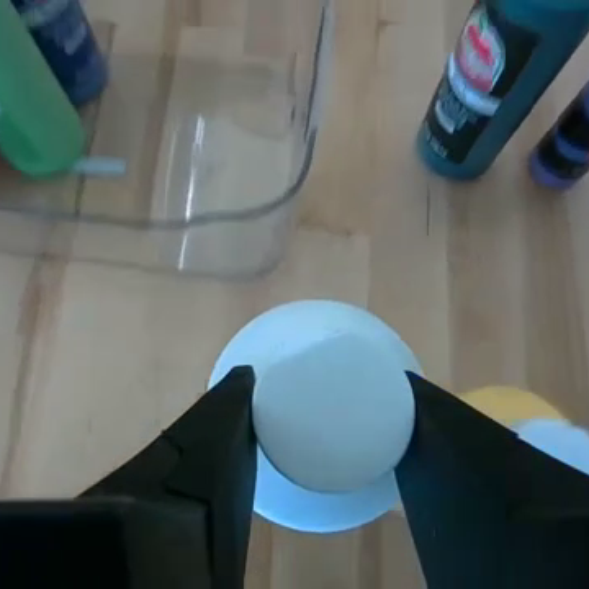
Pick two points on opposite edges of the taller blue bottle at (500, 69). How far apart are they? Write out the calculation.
Actual size ≈ 4.6 cm
Edges: (459, 39), (538, 97)
Apparent size = sqrt((538 - 459)^2 + (97 - 39)^2) = 98 px
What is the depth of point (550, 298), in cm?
30.4
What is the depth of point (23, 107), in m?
0.271
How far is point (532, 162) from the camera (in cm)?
32.0
